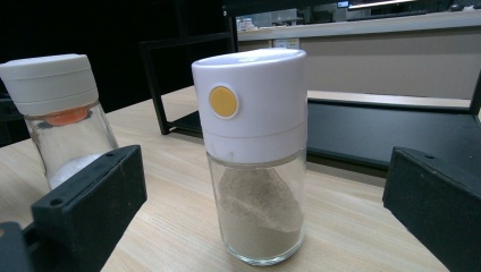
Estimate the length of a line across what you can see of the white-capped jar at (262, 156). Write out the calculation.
Actual size: about 5.2 cm
Edges: (208, 158), (306, 155)
Size in pixels = sqrt((306 - 208)^2 + (158 - 155)^2) = 98 px
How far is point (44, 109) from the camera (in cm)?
17.5
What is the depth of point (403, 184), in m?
0.083
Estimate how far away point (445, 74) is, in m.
1.293
